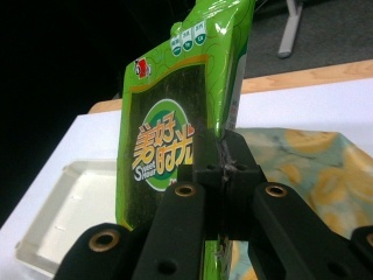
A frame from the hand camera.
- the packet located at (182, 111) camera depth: 12.9 cm.
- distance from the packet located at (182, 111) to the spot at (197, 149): 4.4 cm.
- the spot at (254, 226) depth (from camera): 7.7 cm.
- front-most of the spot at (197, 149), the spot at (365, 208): The spot at (197, 149).
